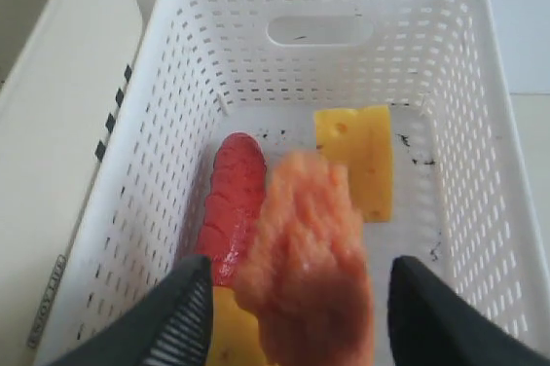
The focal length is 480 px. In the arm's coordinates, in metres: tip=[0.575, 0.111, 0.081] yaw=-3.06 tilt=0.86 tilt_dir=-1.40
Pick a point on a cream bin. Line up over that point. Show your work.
Cream bin: at (57, 167)
Where the gripper would land: (296, 284)
Gap right in the image ≈ -0.073 m
Gap up in the image ≈ 0.037 m
Image right, in the arm's axes = (cos(yaw), sin(yaw)) = (cos(-3.06), sin(-3.06)) = (-0.997, -0.082)
Image up, in the arm's axes = (-sin(yaw), cos(yaw)) = (0.082, -0.997)
Move = gap right × image right + gap up × image up = -0.073 × (-0.997, -0.082) + 0.037 × (0.082, -0.997) = (0.076, -0.031) m
Target = tip + move = (0.575, 0.111) + (0.076, -0.031) = (0.651, 0.080) m
Length of the move = √(0.076² + (-0.031)²) = 0.082 m
Lined up to begin with (within 0.02 m)? 0.082 ≥ 0.02, so no
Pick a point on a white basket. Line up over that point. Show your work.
White basket: at (468, 136)
Where the gripper would land: (296, 284)
Gap right in the image ≈ 0.066 m
Gap up in the image ≈ 0.075 m
Image right, in the arm's axes = (cos(yaw), sin(yaw)) = (cos(-3.06), sin(-3.06)) = (-0.997, -0.082)
Image up, in the arm's axes = (-sin(yaw), cos(yaw)) = (0.082, -0.997)
Move = gap right × image right + gap up × image up = 0.066 × (-0.997, -0.082) + 0.075 × (0.082, -0.997) = (-0.060, -0.080) m
Target = tip + move = (0.575, 0.111) + (-0.060, -0.080) = (0.515, 0.031) m
Length of the move = √((-0.060)² + (-0.080)²) = 0.100 m
Lined up to begin with (within 0.02 m)? 0.100 ≥ 0.02, so no
